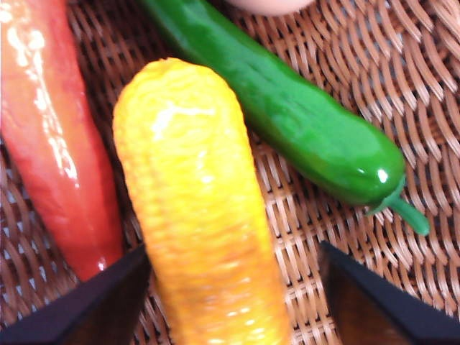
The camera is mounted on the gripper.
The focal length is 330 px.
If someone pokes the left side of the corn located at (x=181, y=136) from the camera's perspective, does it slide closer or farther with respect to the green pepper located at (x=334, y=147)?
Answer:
Closer
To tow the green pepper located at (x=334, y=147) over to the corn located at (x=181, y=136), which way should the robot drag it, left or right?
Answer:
Left
